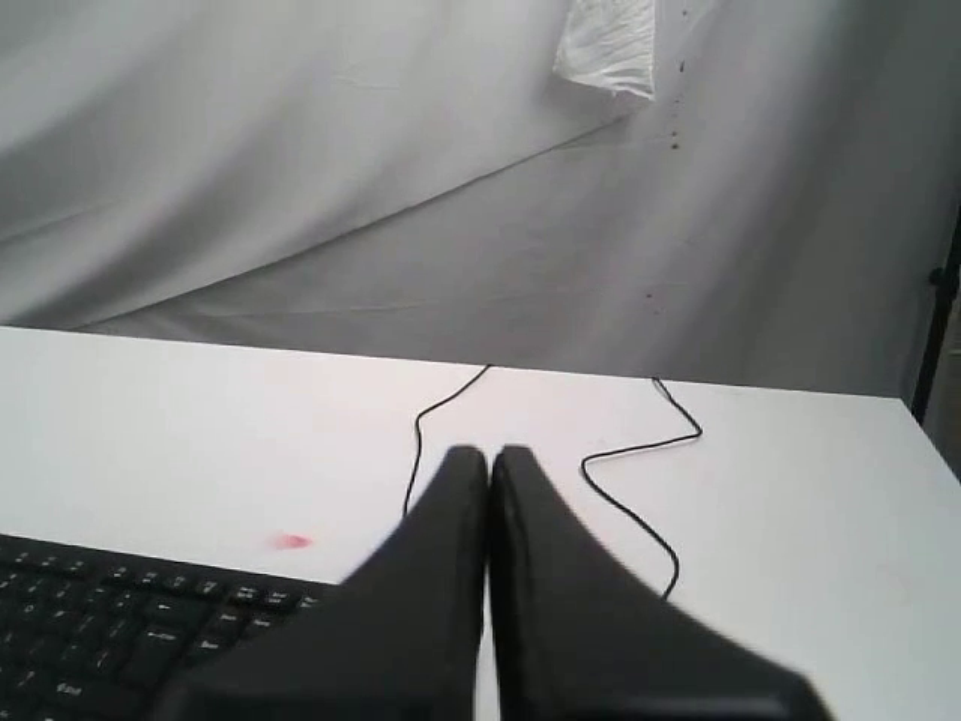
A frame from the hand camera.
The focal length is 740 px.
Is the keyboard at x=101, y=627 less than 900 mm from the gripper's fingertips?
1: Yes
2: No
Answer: 1: Yes
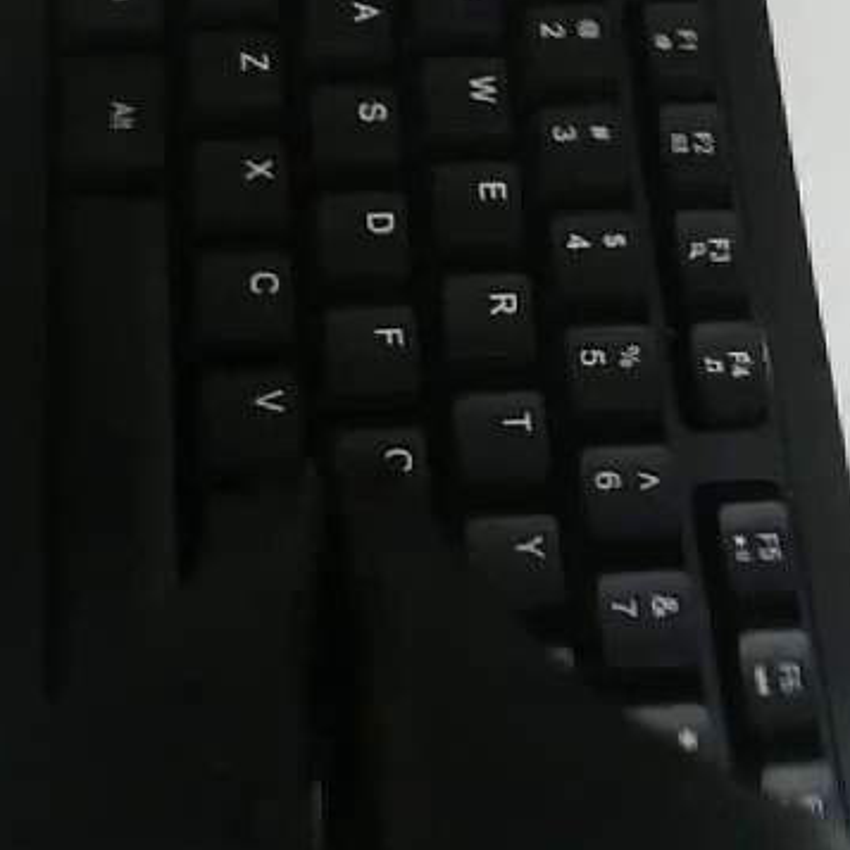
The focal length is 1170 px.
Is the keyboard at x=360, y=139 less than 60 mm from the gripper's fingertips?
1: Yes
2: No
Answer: 2: No
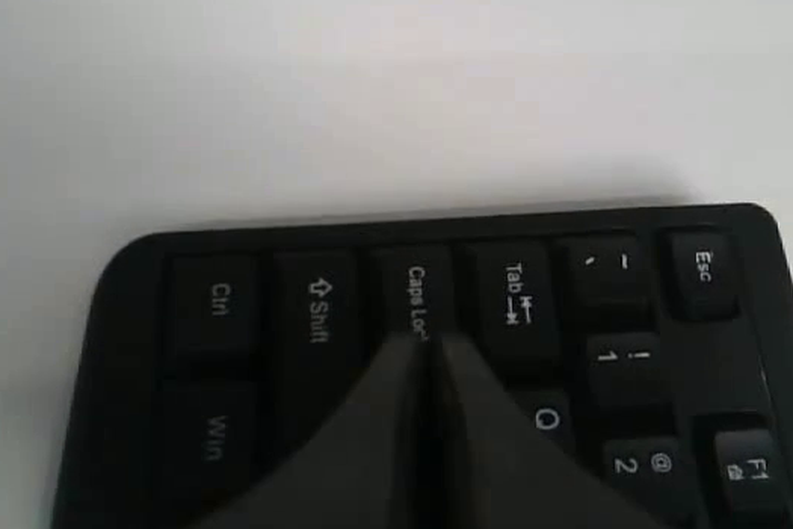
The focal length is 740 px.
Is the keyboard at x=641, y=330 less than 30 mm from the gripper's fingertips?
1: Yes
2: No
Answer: 2: No
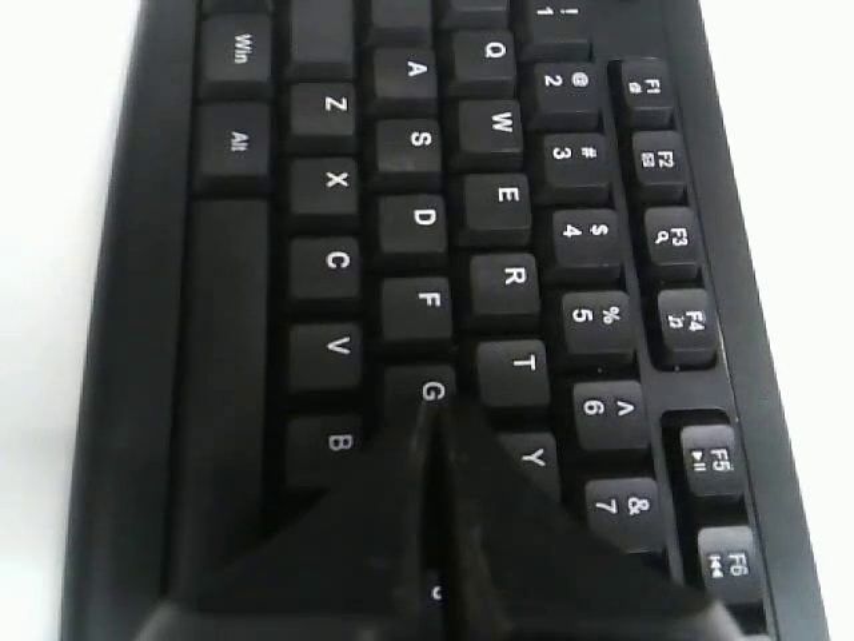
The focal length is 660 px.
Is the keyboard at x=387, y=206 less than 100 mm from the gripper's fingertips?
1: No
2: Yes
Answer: 2: Yes
